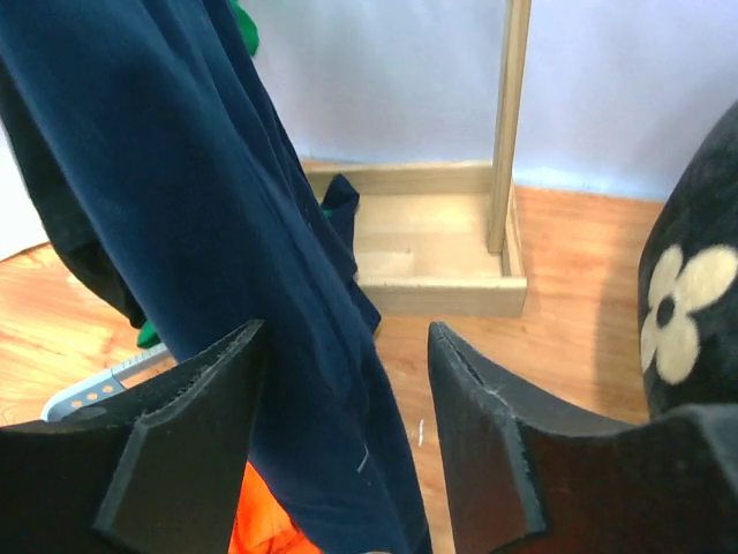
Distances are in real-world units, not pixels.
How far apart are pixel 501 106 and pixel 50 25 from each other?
0.414 meters

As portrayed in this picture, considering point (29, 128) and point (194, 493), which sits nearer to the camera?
point (194, 493)

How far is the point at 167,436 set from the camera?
0.074 m

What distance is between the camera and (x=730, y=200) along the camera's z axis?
0.288 metres

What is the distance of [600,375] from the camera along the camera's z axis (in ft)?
1.465

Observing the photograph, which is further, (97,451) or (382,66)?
(382,66)

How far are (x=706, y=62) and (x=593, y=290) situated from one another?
288mm

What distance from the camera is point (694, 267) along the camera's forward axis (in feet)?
0.962

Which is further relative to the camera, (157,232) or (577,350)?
(577,350)

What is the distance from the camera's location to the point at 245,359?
0.398 feet

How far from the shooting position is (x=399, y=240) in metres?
0.614

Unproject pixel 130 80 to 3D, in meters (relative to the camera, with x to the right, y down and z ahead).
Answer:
(-0.060, -0.049, 0.113)

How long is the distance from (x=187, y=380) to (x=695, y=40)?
0.637 metres

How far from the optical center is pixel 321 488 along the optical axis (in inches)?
6.83

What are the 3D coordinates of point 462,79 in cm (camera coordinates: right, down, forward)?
(13.6, -27.2, 62.2)

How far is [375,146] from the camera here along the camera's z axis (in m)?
0.753

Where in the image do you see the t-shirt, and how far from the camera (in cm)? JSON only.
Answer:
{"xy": [174, 173], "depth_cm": 12.5}

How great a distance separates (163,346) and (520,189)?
52.0 centimetres
